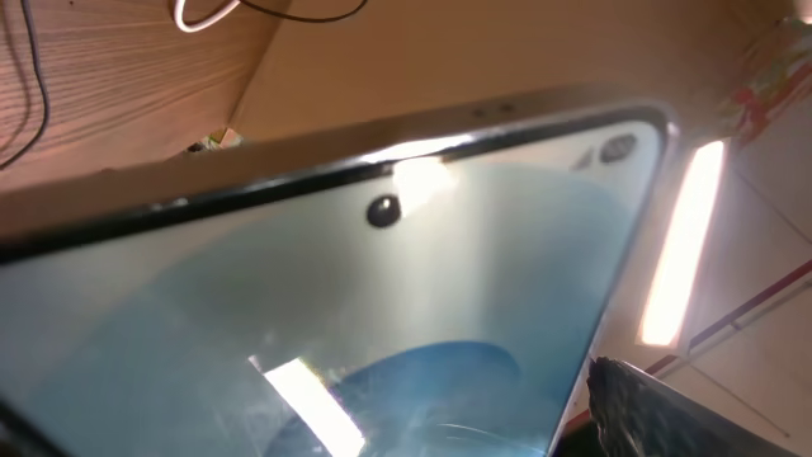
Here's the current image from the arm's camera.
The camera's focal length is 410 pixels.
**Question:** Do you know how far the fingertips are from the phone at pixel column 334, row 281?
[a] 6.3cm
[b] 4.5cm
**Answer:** [b]

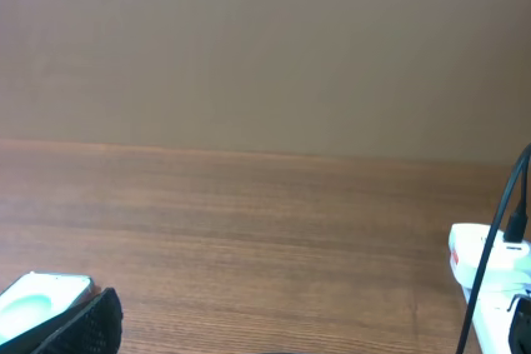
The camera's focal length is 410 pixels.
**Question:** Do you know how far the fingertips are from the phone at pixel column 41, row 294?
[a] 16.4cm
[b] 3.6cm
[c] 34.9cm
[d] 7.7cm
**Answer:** [c]

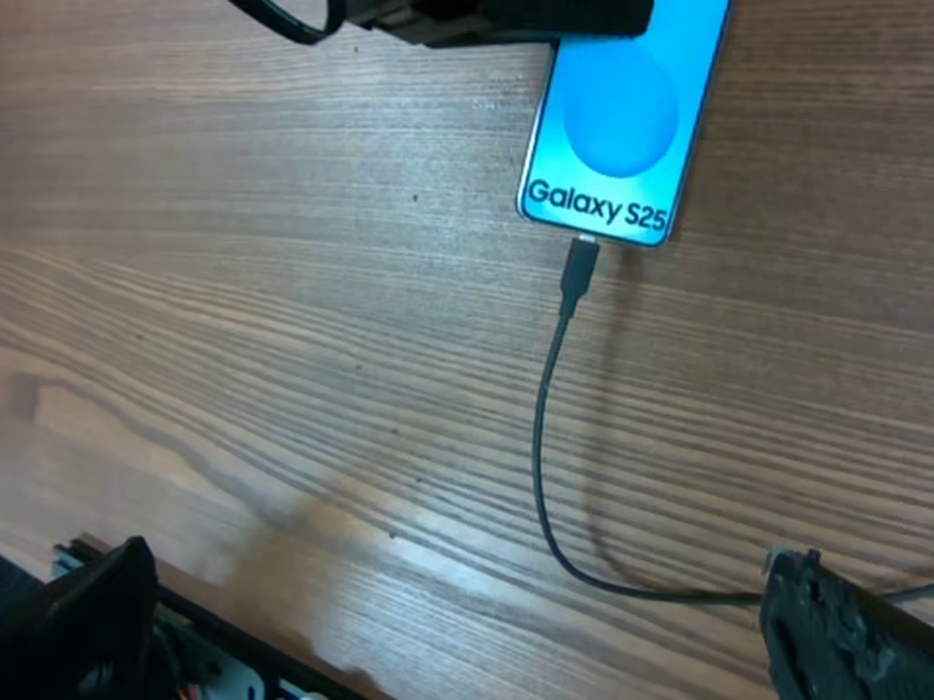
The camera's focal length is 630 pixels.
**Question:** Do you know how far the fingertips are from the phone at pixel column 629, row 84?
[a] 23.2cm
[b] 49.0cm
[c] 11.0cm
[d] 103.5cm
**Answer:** [a]

